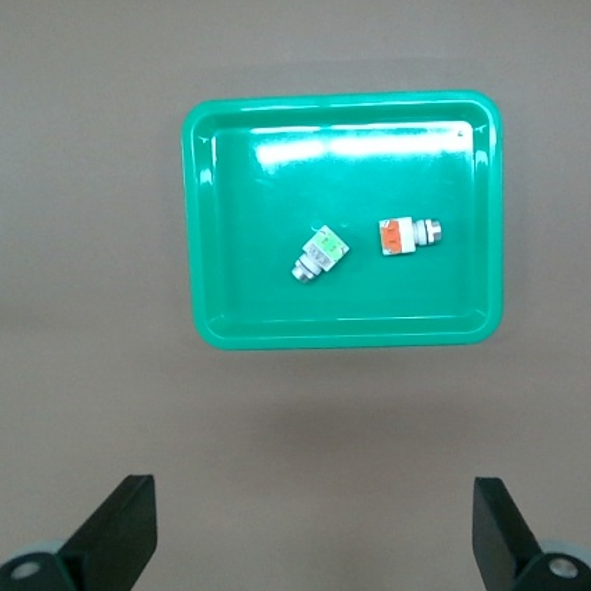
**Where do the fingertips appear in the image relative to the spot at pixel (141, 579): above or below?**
Above.

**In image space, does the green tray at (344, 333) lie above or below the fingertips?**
Above.

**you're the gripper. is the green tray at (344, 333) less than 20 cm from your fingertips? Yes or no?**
No.

